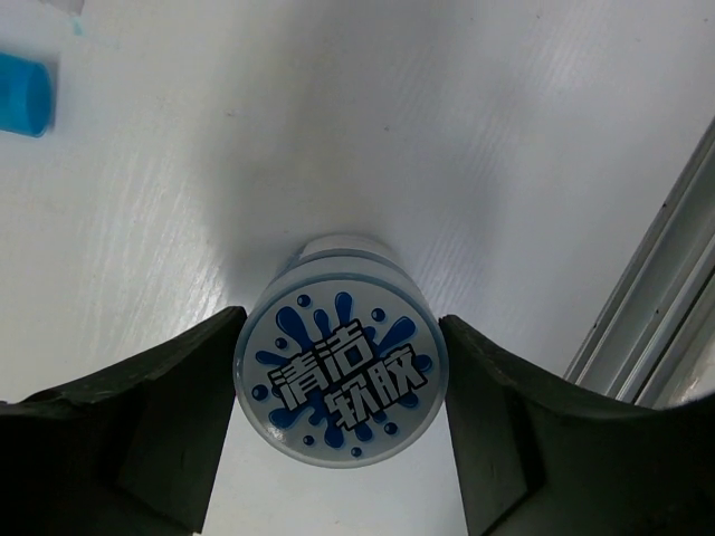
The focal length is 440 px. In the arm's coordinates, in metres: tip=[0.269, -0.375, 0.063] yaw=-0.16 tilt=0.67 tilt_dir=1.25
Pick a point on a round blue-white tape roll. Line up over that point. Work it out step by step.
Round blue-white tape roll: at (341, 380)
Spot straight below the gripper: (339, 321)
Error right in the picture ≈ -0.002 m
Error up in the picture ≈ -0.008 m
Picture right, in the arm's axes = (cos(yaw), sin(yaw)) = (cos(-0.16), sin(-0.16)) = (0.987, -0.159)
Picture up, in the arm's axes = (-sin(yaw), cos(yaw)) = (0.159, 0.987)
Move = error right × picture right + error up × picture up = -0.002 × (0.987, -0.159) + (-0.008) × (0.159, 0.987) = (-0.003, -0.008) m
New position = tip + move = (0.269, -0.375) + (-0.003, -0.008) = (0.266, -0.383) m
Length of the move = √((-0.003)² + (-0.008)²) = 0.009 m
Lined up before moving (within 0.02 m)? 0.009 < 0.02, so yes
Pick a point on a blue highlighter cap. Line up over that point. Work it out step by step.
Blue highlighter cap: at (22, 95)
Spot straight below the gripper: (339, 321)
Error right in the picture ≈ -0.106 m
Error up in the picture ≈ 0.075 m
Picture right, in the arm's axes = (cos(yaw), sin(yaw)) = (cos(-0.16), sin(-0.16)) = (0.987, -0.159)
Picture up, in the arm's axes = (-sin(yaw), cos(yaw)) = (0.159, 0.987)
Move = error right × picture right + error up × picture up = -0.106 × (0.987, -0.159) + 0.075 × (0.159, 0.987) = (-0.093, 0.091) m
New position = tip + move = (0.269, -0.375) + (-0.093, 0.091) = (0.176, -0.284) m
Length of the move = √((-0.093)² + 0.091²) = 0.130 m
Lined up before moving (within 0.02 m)? 0.130 ≥ 0.02, so no
